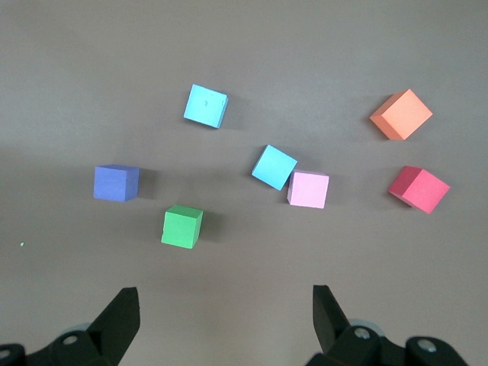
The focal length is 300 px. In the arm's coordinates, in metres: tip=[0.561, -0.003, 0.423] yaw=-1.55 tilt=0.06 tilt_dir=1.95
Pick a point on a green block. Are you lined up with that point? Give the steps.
Green block: at (181, 225)
Spot straight below the gripper: (251, 184)
Gap right in the picture ≈ -0.122 m
Gap up in the picture ≈ -0.062 m
Picture right, in the arm's axes = (cos(yaw), sin(yaw)) = (cos(-1.55), sin(-1.55)) = (0.021, -1.000)
Picture up, in the arm's axes = (-sin(yaw), cos(yaw)) = (1.000, 0.021)
Move = gap right × picture right + gap up × picture up = -0.122 × (0.021, -1.000) + (-0.062) × (1.000, 0.021) = (-0.065, 0.121) m
Goal = tip + move = (0.561, -0.003) + (-0.065, 0.121) = (0.496, 0.118) m
Distance to move = √((-0.065)² + 0.121²) = 0.137 m
Lined up (within 0.02 m)? 0.137 ≥ 0.02, so no
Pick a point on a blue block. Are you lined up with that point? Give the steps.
Blue block: at (273, 168)
Spot straight below the gripper: (251, 184)
Gap right in the picture ≈ 0.042 m
Gap up in the picture ≈ 0.037 m
Picture right, in the arm's axes = (cos(yaw), sin(yaw)) = (cos(-1.55), sin(-1.55)) = (0.021, -1.000)
Picture up, in the arm's axes = (-sin(yaw), cos(yaw)) = (1.000, 0.021)
Move = gap right × picture right + gap up × picture up = 0.042 × (0.021, -1.000) + 0.037 × (1.000, 0.021) = (0.038, -0.041) m
Goal = tip + move = (0.561, -0.003) + (0.038, -0.041) = (0.599, -0.044) m
Distance to move = √(0.038² + (-0.041)²) = 0.056 m
Lined up (within 0.02 m)? 0.056 ≥ 0.02, so no
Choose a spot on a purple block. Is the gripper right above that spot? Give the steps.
Purple block: at (116, 181)
Spot straight below the gripper: (251, 184)
Gap right in the picture ≈ -0.243 m
Gap up in the picture ≈ 0.017 m
Picture right, in the arm's axes = (cos(yaw), sin(yaw)) = (cos(-1.55), sin(-1.55)) = (0.021, -1.000)
Picture up, in the arm's axes = (-sin(yaw), cos(yaw)) = (1.000, 0.021)
Move = gap right × picture right + gap up × picture up = -0.243 × (0.021, -1.000) + 0.017 × (1.000, 0.021) = (0.012, 0.243) m
Goal = tip + move = (0.561, -0.003) + (0.012, 0.243) = (0.573, 0.240) m
Distance to move = √(0.012² + 0.243²) = 0.243 m
Lined up (within 0.02 m)? 0.243 ≥ 0.02, so no
